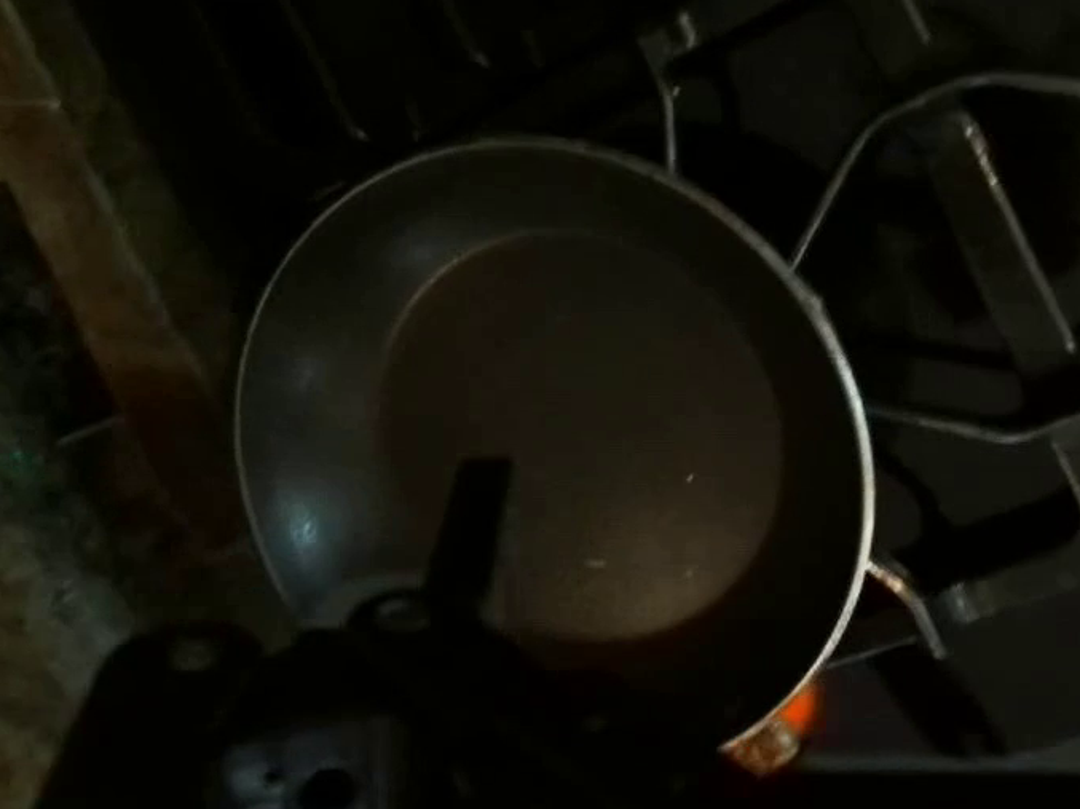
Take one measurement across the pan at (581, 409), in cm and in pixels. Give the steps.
Physical size ≈ 20.2 cm
Edges: (249, 323), (873, 511)
Size in pixels = √((873 - 249)² + (511 - 323)²) = 652 px
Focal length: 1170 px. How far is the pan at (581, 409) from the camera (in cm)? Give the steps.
Depth = focal length · physical size / size in pixels = 1170 · 20.2 / 652 = 36.2 cm
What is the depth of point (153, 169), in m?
0.457
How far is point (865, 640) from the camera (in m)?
0.400
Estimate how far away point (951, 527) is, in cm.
41.0
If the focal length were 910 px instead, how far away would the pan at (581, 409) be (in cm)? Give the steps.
Depth = focal length · physical size / size in pixels = 910 · 20.2 / 652 = 28.2 cm
